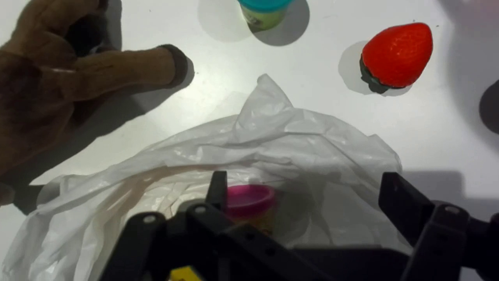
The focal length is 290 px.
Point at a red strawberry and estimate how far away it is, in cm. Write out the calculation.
Pixel: (399, 54)
Endpoints: (390, 27), (404, 87)
Apparent span = sqrt((404 - 390)^2 + (87 - 27)^2) = 62 px
Actual span: about 4.5 cm
Depth = focal length * actual span / apparent span = 290 * 4.5 / 62 = 21.0 cm
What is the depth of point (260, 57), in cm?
24.2
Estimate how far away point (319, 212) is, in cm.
23.1
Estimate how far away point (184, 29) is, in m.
0.24
